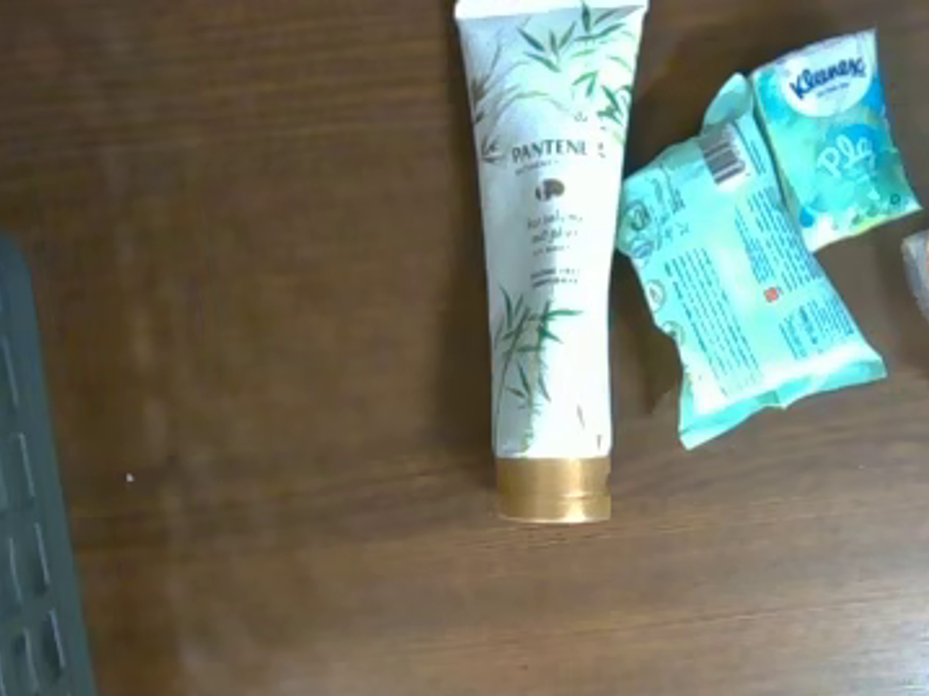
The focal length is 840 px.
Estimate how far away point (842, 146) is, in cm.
32.3
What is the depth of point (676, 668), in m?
0.392
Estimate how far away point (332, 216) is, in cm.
36.0
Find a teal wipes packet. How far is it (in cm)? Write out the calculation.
Position in the image: (749, 309)
Endpoints: (687, 144), (784, 406)
Span in pixels = sqrt((784 - 687)^2 + (406 - 144)^2) = 279 px
Real span ≈ 11.0 cm
Depth = focal length * real span / span in pixels = 840 * 11.0 / 279 = 33.1 cm
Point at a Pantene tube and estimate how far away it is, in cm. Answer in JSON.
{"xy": [547, 47], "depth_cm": 32.7}
